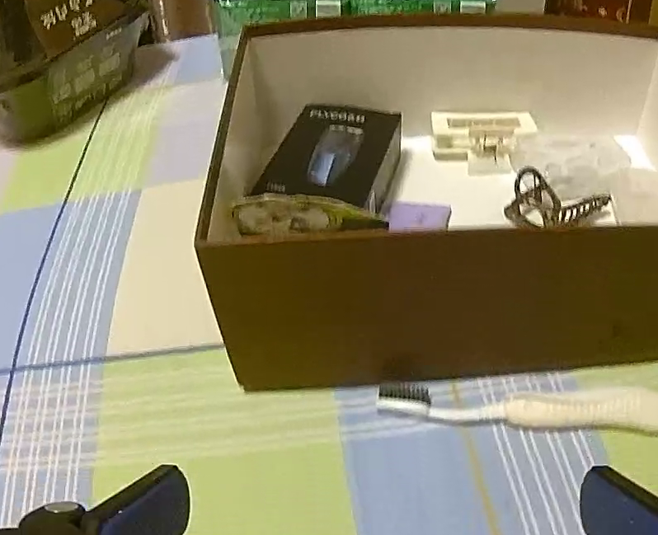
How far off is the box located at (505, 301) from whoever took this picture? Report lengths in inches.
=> About 12.0 in.
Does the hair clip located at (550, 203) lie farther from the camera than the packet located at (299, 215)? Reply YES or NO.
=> YES
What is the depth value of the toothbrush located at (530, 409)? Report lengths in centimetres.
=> About 32.7 cm from the camera.
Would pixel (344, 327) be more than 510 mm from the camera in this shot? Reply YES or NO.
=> NO
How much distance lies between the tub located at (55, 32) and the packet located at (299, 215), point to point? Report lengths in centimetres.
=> approx 36.6 cm
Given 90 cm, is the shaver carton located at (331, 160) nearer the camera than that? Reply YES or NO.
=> YES
